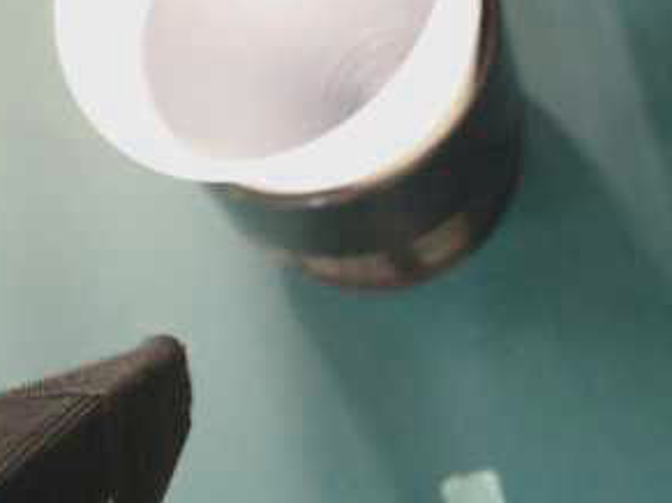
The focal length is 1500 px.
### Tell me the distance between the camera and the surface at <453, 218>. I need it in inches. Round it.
13 in

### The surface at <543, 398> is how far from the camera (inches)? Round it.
13 in

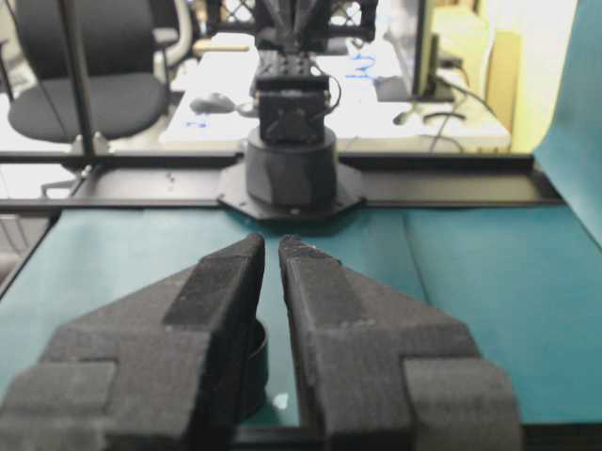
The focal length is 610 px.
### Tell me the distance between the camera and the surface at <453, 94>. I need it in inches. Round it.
55 in

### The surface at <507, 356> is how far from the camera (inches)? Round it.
22 in

